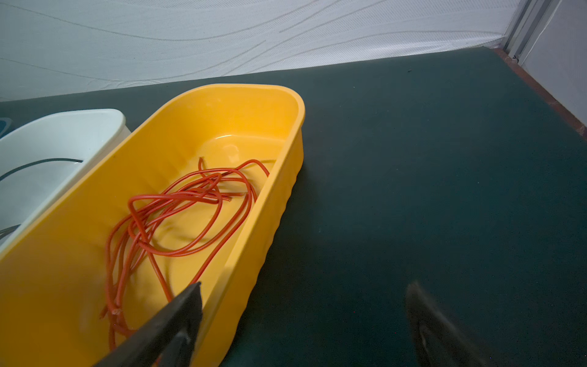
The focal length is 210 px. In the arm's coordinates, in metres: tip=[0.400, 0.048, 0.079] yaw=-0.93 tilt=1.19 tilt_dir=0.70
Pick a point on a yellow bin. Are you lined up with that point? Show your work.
Yellow bin: pixel (229, 124)
Going straight down, the gripper lands at: (315, 319)
Error right in the picture ≈ -0.090 m
Error up in the picture ≈ 0.182 m
Picture right, in the arm's axes = (cos(yaw), sin(yaw)) = (cos(-0.93), sin(-0.93)) = (0.598, -0.802)
Picture up, in the arm's axes = (-sin(yaw), cos(yaw)) = (0.802, 0.598)
Move = error right * picture right + error up * picture up = -0.090 * (0.598, -0.802) + 0.182 * (0.802, 0.598) = (0.092, 0.181) m
Target = tip + move = (0.400, 0.048) + (0.092, 0.181) = (0.492, 0.229) m
Length of the move = sqrt(0.092^2 + 0.181^2) = 0.203 m
Lined up (within 0.02 m)? 0.203 >= 0.02, so no
